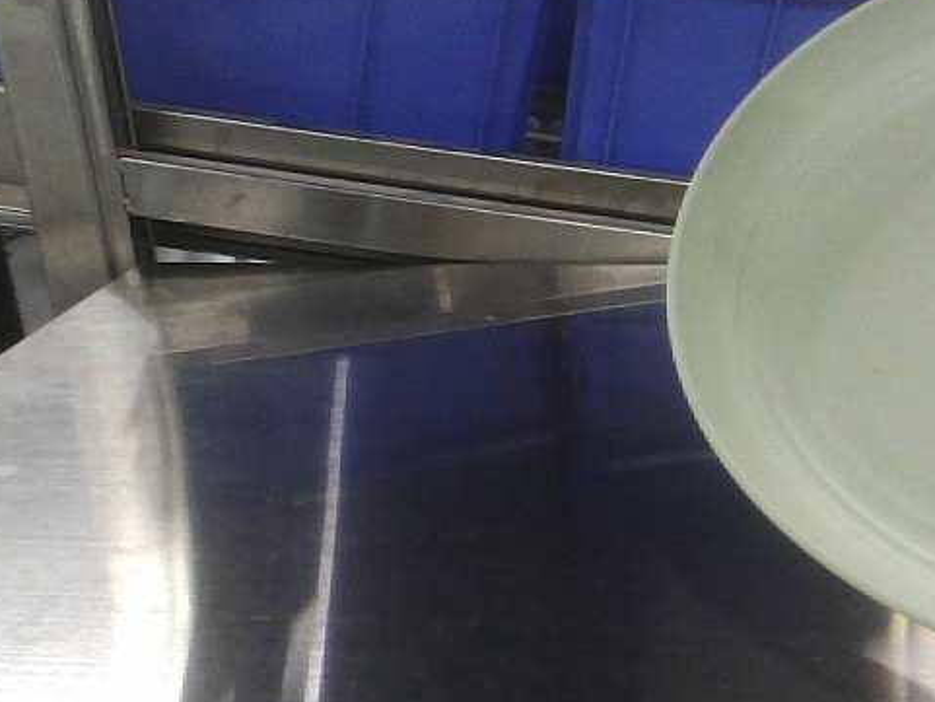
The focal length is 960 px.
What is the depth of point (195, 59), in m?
0.74
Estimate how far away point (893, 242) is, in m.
0.29
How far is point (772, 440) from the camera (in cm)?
26.7
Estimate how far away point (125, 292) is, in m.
0.68
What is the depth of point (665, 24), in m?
0.68
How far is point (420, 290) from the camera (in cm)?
68.0
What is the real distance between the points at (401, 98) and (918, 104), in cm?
52.2
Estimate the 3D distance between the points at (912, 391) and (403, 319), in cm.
47.3
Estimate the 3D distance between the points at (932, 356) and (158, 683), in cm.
24.2
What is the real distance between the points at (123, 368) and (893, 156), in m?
0.57
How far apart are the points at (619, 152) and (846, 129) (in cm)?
40.7
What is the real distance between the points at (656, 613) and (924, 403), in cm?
10.8
